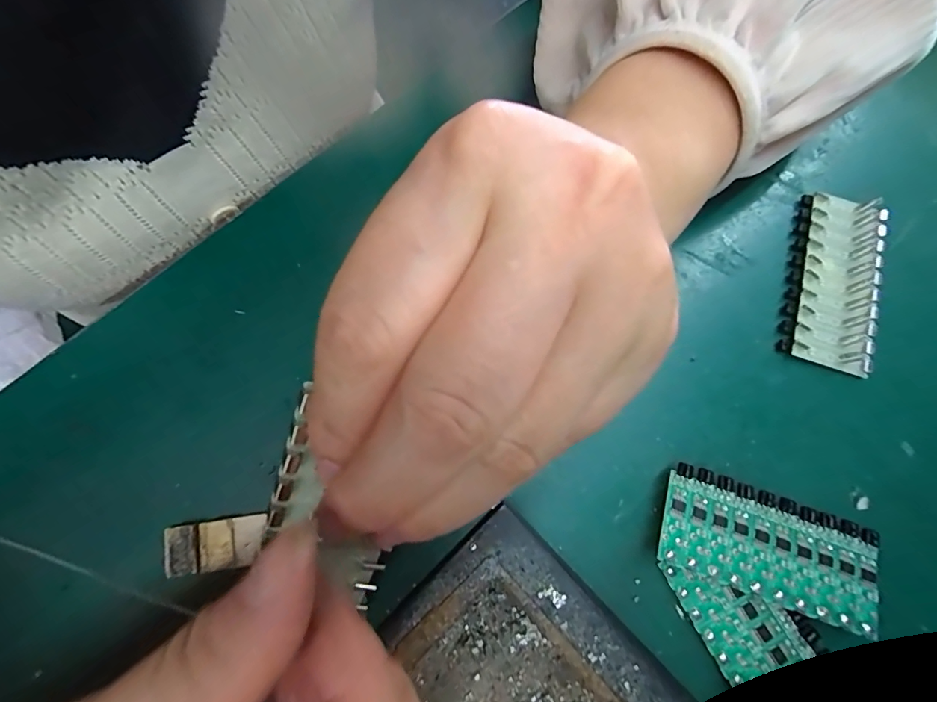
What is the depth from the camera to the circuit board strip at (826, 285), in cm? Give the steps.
Edge pixels: (842, 197), (823, 366)
True size across the line of sight ≈ 7.5 cm
Size in pixels = √((842 - 823)² + (366 - 197)²) = 170 px
Focal length ≈ 420 px
Depth = focal length · true size / size in pixels = 420 · 7.5 / 170 = 18.5 cm
